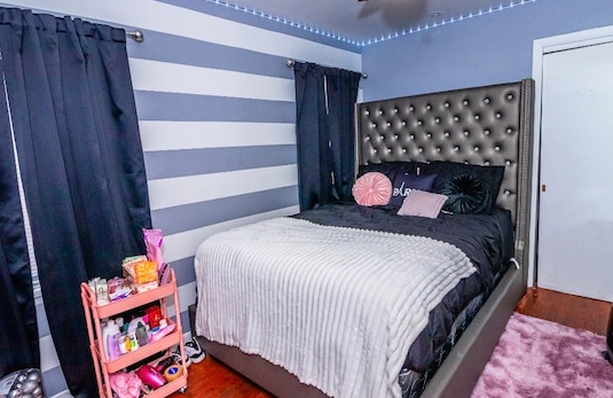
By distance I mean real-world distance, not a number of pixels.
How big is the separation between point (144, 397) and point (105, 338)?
0.36 metres

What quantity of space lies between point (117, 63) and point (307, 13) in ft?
4.99

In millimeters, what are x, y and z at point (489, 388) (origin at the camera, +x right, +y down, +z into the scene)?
(947, 976, 1790)

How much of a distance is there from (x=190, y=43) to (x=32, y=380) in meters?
2.06

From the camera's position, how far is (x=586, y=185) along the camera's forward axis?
8.71ft

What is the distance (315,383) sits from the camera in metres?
1.52

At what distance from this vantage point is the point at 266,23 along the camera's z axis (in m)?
2.90

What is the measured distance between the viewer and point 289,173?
10.3ft

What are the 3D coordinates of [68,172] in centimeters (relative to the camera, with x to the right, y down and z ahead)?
(-121, -13, 191)

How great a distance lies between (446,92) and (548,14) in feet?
2.88

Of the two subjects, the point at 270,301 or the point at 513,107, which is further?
the point at 513,107

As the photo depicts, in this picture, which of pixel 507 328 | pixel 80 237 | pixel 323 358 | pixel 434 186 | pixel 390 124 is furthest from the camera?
pixel 390 124

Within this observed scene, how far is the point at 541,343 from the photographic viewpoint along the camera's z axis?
2157 mm

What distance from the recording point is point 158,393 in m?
1.89

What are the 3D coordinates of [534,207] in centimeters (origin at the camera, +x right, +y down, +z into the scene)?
(188, 7, 287)

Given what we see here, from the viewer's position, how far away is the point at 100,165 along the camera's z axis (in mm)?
1984

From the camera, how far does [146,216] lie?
2195 mm

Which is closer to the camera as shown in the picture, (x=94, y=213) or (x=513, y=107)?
(x=94, y=213)

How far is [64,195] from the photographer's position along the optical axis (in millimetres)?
1860

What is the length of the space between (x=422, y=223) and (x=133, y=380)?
1.86 m

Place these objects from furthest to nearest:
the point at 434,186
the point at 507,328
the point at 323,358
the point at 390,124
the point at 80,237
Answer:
the point at 390,124, the point at 434,186, the point at 507,328, the point at 80,237, the point at 323,358

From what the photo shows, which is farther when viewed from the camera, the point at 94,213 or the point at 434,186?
the point at 434,186

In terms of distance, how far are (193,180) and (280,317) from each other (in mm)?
1257
